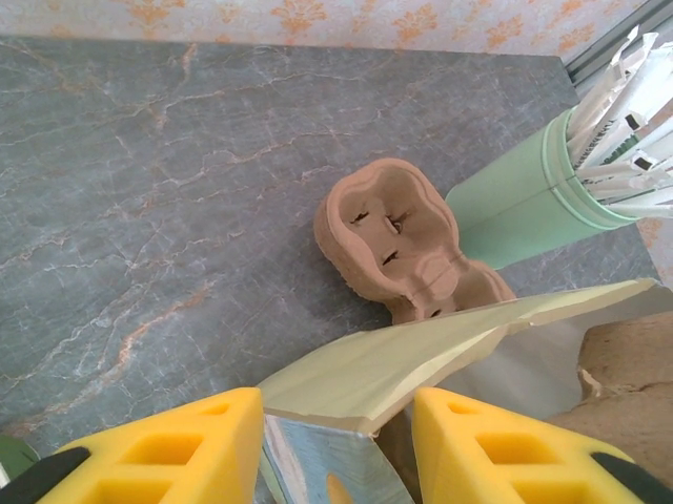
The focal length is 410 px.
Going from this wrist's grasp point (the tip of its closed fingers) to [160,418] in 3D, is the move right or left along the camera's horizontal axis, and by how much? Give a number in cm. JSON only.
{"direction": "left", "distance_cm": 3.2}

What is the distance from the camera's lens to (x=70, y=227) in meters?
0.315

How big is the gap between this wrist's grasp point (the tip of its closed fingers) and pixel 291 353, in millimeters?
262

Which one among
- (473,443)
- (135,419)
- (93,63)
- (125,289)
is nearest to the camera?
(473,443)

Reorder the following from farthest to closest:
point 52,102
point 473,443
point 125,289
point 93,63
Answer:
point 93,63 > point 52,102 > point 125,289 > point 473,443

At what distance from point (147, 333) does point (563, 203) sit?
1.109ft

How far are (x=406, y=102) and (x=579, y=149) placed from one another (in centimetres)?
23.0

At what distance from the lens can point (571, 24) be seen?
560mm

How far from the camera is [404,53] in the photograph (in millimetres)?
506

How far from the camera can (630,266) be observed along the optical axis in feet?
1.791

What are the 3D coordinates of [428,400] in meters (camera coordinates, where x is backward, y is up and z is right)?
(-0.082, -0.029, 0.019)

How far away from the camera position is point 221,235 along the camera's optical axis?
35.6 centimetres

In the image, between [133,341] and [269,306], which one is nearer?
[133,341]

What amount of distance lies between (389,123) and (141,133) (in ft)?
0.843

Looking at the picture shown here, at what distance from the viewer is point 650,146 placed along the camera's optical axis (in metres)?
0.343

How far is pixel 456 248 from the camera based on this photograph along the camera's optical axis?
0.348m

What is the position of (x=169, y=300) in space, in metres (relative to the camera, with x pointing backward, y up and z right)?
(-0.326, -0.038, -0.128)

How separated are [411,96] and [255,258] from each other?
0.922 feet

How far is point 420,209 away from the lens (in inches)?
14.03

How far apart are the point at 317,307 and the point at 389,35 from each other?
332 millimetres

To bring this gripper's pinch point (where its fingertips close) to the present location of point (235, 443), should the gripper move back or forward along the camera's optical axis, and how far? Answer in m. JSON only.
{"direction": "back", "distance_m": 0.022}

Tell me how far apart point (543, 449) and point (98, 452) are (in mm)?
70

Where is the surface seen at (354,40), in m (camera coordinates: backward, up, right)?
(-0.473, 0.245, 0.027)

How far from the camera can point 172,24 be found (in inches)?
15.11

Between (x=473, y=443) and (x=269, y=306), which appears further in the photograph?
(x=269, y=306)

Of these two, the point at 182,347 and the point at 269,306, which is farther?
the point at 269,306

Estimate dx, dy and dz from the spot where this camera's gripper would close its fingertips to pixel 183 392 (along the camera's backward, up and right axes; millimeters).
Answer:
(-217, -71, -113)
